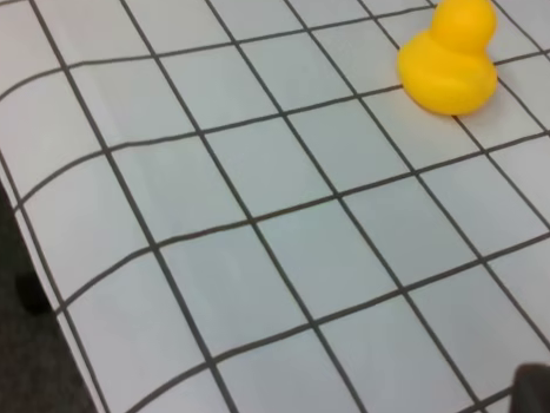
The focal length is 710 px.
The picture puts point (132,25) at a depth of 0.331 meters.
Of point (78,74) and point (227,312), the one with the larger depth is point (78,74).
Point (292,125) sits 0.312 meters from the camera.
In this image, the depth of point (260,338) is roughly 0.244 meters.
